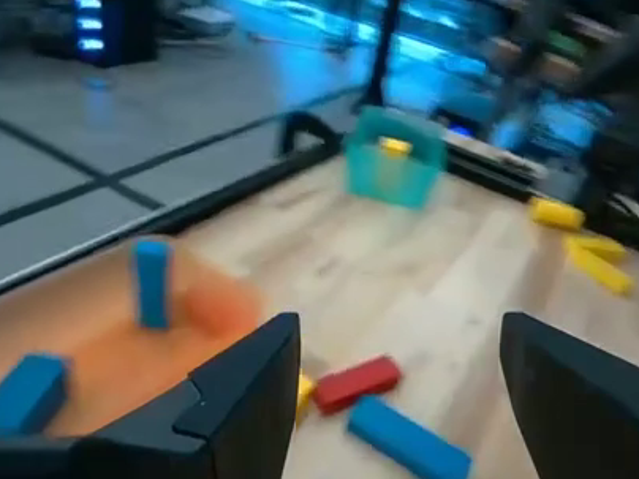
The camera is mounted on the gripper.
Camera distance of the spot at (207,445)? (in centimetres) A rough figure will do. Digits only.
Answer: 6
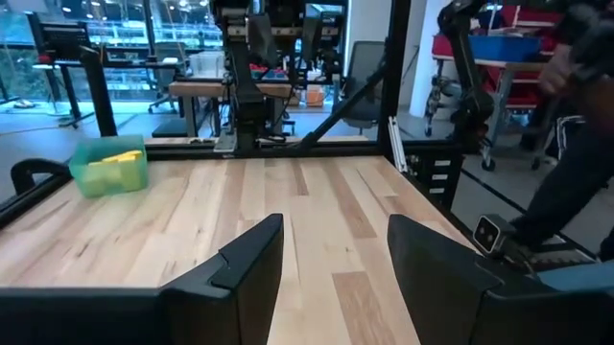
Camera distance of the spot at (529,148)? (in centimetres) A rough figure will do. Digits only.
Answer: 281
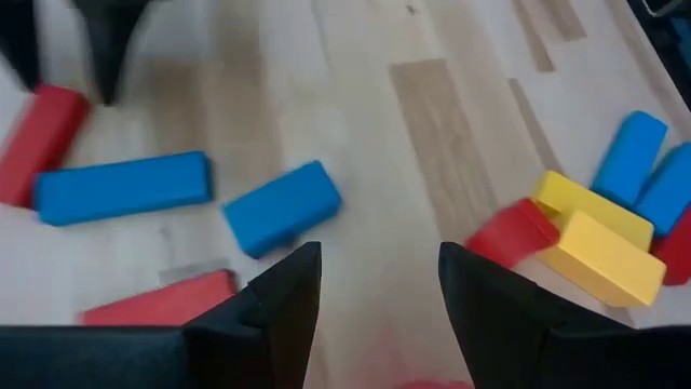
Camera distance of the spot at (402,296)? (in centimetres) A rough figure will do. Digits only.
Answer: 21
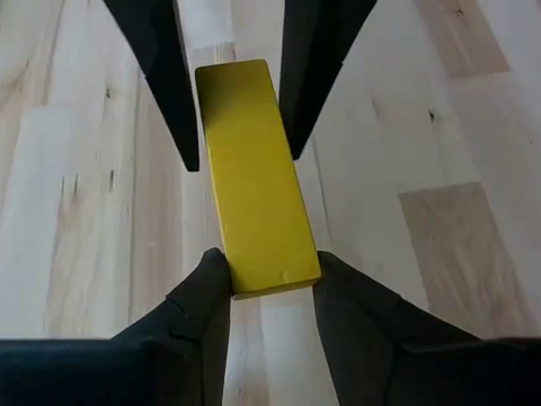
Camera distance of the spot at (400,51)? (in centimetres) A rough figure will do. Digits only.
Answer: 26
